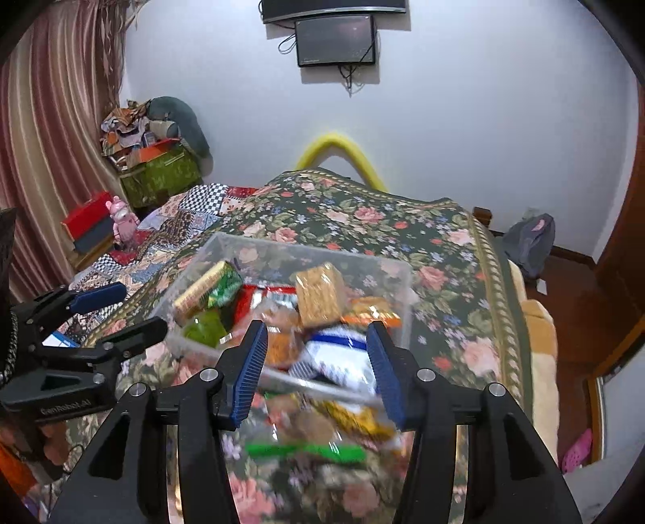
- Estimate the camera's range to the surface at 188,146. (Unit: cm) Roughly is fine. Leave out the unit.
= 135
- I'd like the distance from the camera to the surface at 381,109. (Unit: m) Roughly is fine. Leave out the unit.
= 1.06
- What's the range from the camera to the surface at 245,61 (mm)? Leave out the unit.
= 1018
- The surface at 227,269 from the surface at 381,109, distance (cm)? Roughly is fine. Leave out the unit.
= 122
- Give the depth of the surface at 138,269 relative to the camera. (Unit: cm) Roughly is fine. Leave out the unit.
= 67
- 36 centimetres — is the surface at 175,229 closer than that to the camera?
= no
